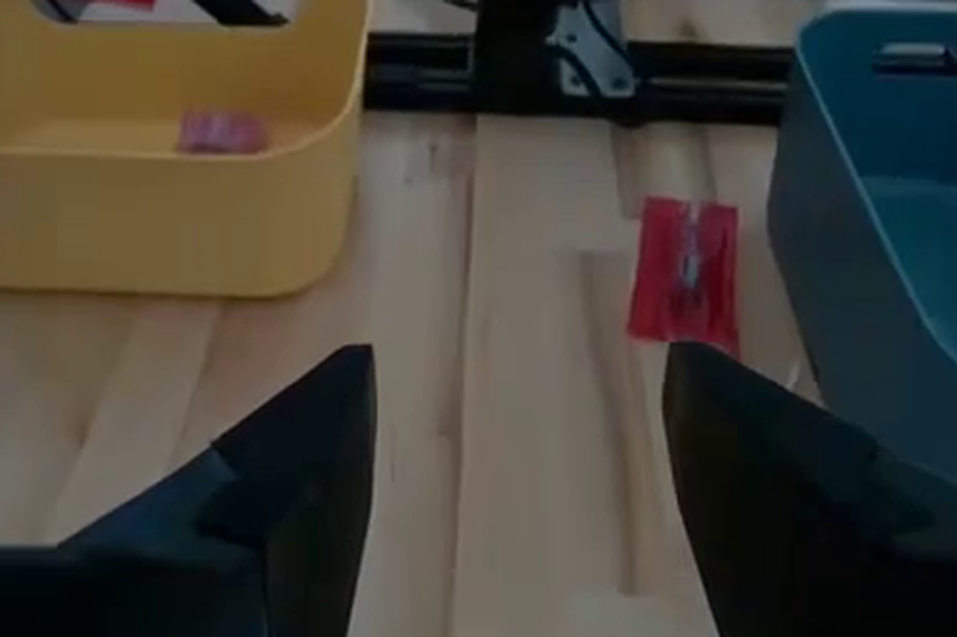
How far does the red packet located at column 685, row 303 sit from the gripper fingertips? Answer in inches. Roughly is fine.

15 inches

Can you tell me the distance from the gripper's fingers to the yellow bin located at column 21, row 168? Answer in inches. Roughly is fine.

13 inches

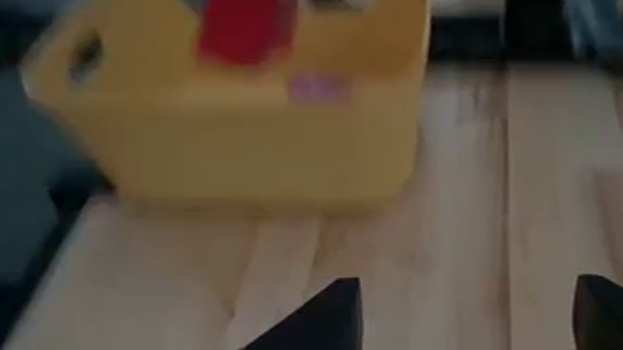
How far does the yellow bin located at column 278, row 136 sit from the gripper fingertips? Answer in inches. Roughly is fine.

12 inches

